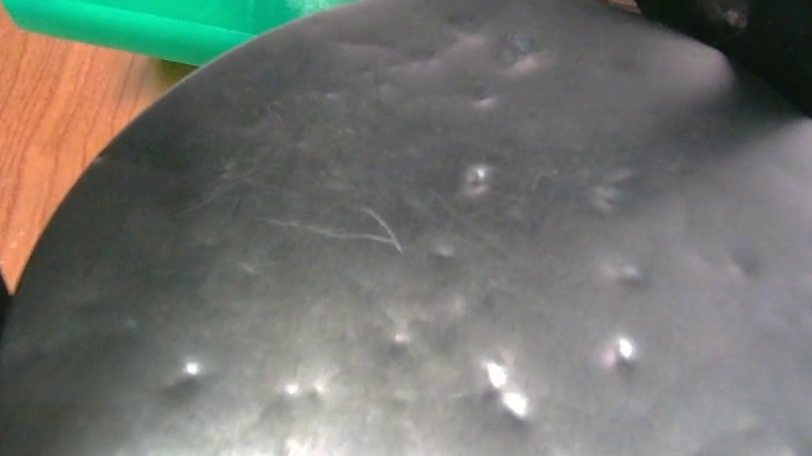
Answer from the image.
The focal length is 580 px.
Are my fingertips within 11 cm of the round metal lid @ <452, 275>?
Yes.

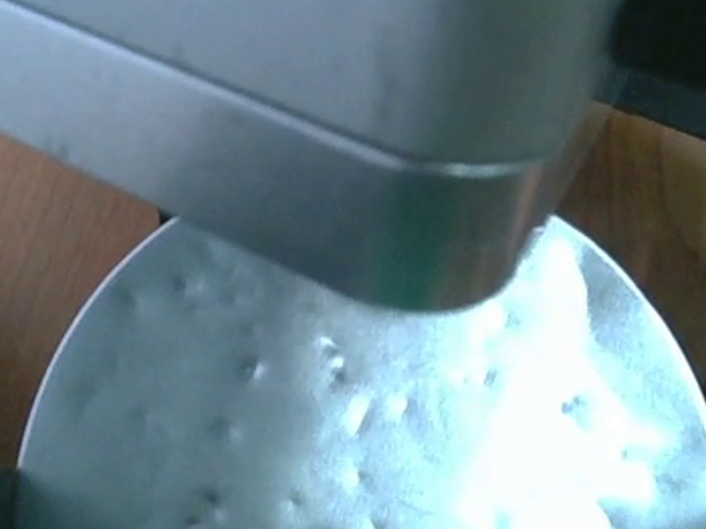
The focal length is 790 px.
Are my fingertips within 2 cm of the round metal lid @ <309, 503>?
Yes.

